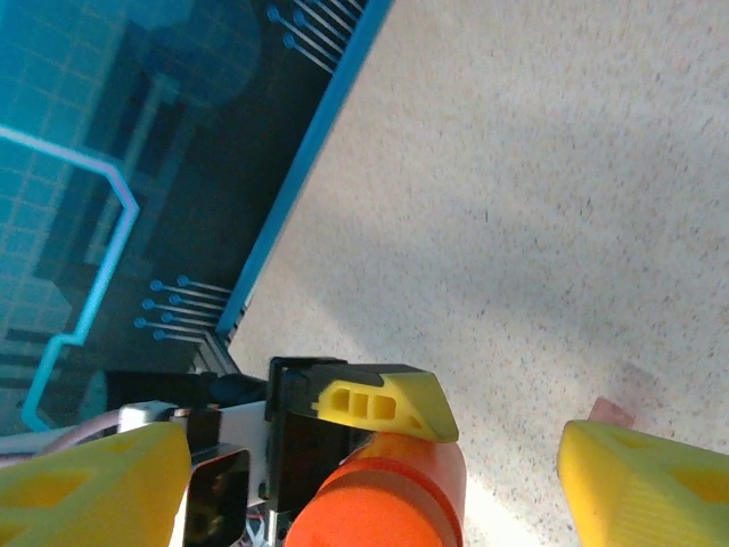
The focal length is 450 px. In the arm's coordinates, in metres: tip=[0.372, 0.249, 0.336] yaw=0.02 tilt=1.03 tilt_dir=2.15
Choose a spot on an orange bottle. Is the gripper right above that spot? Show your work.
Orange bottle: at (395, 492)
Where the gripper would land: (674, 439)
Error right in the image ≈ -0.022 m
Error up in the image ≈ -0.014 m
Image right, in the arm's axes = (cos(yaw), sin(yaw)) = (cos(0.02), sin(0.02)) = (1.000, 0.020)
Image up, in the arm's axes = (-sin(yaw), cos(yaw)) = (-0.020, 1.000)
Move = error right × image right + error up × image up = -0.022 × (1.000, 0.020) + (-0.014) × (-0.020, 1.000) = (-0.022, -0.014) m
Goal = tip + move = (0.372, 0.249) + (-0.022, -0.014) = (0.350, 0.235) m
Length of the move = √((-0.022)² + (-0.014)²) = 0.026 m
Lined up (within 0.02 m)? 0.026 ≥ 0.02, so no
